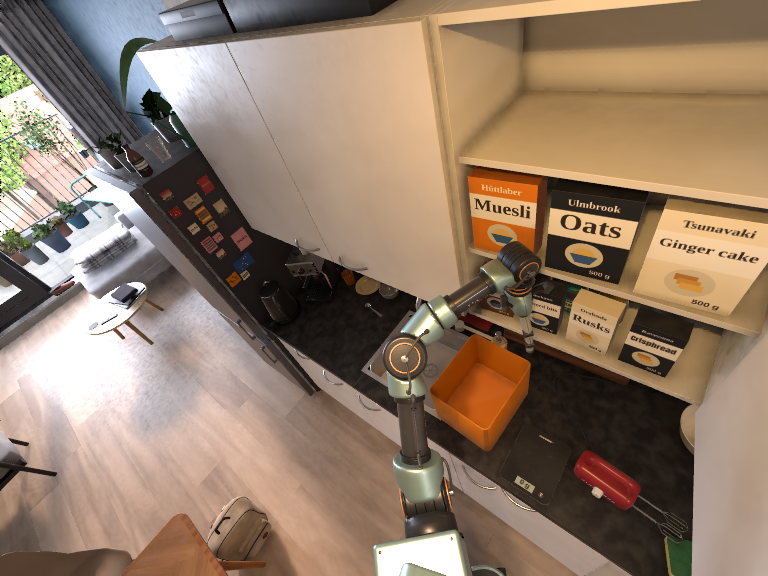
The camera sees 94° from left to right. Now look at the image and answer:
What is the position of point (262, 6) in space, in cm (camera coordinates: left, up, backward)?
(27.7, 64.3, -82.5)

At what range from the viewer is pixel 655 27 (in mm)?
662

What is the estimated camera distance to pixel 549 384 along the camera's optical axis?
4.671ft

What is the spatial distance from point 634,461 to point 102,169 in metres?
2.449

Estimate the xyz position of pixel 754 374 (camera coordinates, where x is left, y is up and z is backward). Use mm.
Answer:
(-605, -141, -590)

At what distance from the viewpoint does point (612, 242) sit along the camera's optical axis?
2.276 feet

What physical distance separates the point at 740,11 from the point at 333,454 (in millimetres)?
2529

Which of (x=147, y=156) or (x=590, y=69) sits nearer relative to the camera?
(x=590, y=69)

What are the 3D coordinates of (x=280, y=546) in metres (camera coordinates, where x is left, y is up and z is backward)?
(0.600, -1.499, -2.096)

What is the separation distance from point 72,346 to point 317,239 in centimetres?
397.9

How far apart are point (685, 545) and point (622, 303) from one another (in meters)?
0.762

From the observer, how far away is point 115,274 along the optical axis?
3755 millimetres

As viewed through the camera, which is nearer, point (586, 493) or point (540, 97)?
point (540, 97)

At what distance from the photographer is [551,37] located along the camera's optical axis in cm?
77.0

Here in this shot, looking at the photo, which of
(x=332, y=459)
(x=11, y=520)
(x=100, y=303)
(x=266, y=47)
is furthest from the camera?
(x=100, y=303)

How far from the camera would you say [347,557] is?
1978 millimetres

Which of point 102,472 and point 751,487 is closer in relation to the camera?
point 751,487

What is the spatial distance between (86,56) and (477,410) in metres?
5.217

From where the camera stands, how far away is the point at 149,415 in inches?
116.85

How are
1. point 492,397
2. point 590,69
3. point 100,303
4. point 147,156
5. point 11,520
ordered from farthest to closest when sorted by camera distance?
1. point 100,303
2. point 11,520
3. point 147,156
4. point 492,397
5. point 590,69

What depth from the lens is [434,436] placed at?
1403mm

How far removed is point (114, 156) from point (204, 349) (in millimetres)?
2215

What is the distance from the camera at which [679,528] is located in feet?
3.465
